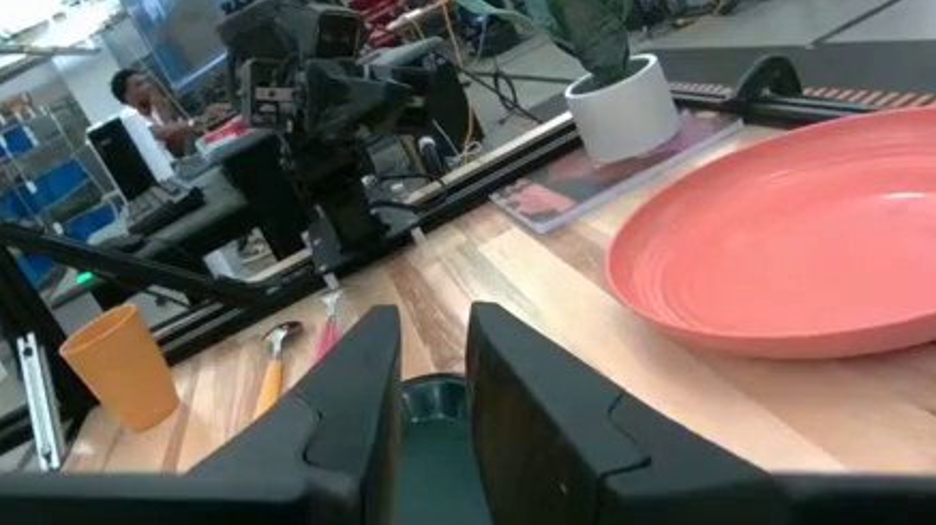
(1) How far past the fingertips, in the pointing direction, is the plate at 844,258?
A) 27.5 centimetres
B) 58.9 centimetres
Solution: A
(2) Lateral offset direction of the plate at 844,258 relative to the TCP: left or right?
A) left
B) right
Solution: B
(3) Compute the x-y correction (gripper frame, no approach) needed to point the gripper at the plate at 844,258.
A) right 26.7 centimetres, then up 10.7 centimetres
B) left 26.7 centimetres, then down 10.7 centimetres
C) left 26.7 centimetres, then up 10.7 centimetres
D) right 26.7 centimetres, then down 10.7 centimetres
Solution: D
